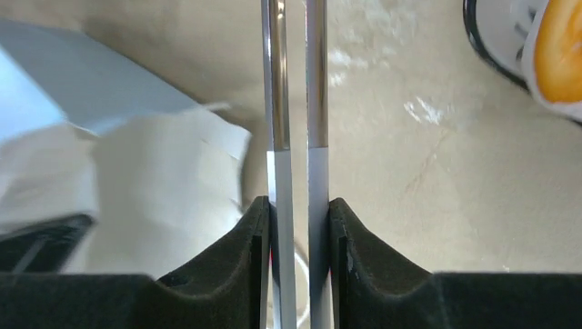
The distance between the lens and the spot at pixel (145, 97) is 12.8 inches.
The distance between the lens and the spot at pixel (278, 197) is 5.0 inches.
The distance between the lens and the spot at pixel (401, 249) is 10.5 inches.
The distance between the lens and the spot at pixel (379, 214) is 10.7 inches.
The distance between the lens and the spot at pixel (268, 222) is 4.8 inches.
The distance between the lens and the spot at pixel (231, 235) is 4.1 inches.
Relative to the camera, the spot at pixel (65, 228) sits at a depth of 12.0 inches.
